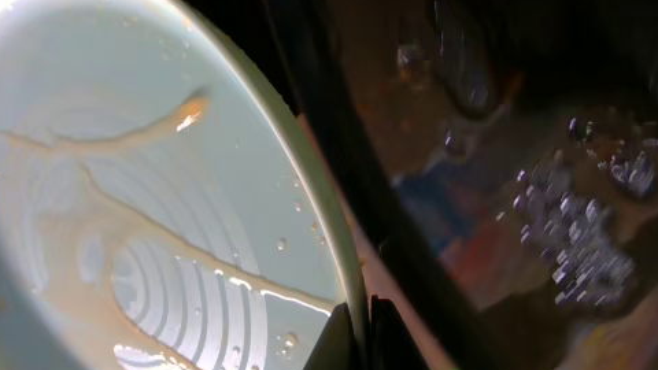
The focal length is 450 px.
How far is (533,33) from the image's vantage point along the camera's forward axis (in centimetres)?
11.4

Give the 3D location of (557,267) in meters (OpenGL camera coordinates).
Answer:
(0.080, -0.029, -0.152)

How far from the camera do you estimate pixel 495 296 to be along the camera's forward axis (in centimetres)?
20.2

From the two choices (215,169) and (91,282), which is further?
(91,282)

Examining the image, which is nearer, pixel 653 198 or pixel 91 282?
pixel 653 198

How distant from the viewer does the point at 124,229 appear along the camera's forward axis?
12.6 centimetres

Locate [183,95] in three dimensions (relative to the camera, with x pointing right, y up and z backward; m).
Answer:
(-0.035, 0.022, -0.109)

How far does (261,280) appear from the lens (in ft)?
0.372

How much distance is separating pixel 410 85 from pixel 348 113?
83 millimetres

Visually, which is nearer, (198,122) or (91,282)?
(198,122)

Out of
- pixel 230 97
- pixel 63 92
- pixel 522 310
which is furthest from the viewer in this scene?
pixel 522 310

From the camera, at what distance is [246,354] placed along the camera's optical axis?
0.121 meters

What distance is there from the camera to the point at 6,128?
0.137 metres

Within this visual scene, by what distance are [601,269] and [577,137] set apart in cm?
4.5

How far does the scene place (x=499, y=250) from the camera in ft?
0.596

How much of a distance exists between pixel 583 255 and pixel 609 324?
2.6 cm

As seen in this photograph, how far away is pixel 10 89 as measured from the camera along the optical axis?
5.21 inches

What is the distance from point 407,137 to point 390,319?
5.50 inches

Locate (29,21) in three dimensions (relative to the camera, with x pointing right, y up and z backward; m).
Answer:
(-0.080, 0.044, -0.122)

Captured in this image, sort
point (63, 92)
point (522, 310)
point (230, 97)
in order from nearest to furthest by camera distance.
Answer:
point (230, 97) → point (63, 92) → point (522, 310)

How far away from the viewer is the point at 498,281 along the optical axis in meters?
0.195

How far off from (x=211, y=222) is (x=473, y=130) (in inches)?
3.85

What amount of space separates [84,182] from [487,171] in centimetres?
13.3
